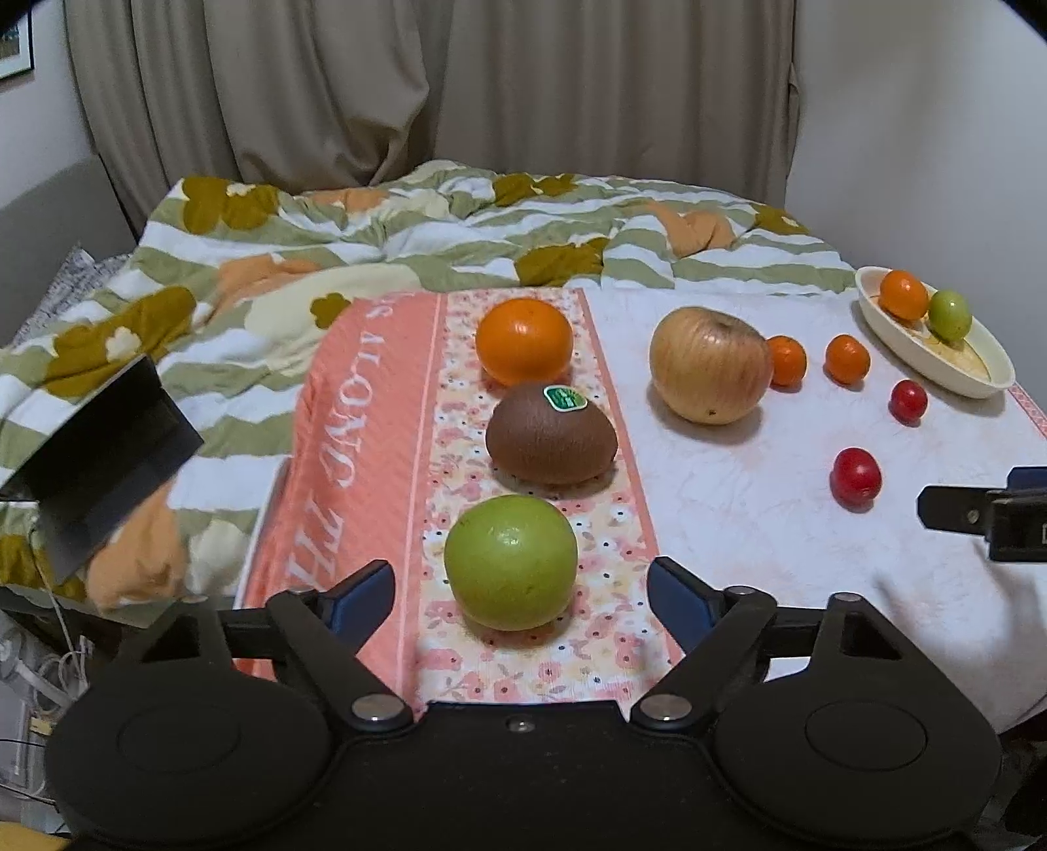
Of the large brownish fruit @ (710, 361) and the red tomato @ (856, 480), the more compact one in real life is the red tomato.
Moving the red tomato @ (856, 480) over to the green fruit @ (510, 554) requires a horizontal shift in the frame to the left.
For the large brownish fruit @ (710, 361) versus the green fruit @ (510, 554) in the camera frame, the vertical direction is up.
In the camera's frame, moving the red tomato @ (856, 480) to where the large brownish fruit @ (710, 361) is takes 8.5cm to the left, 6.1cm up and 1.4cm forward.
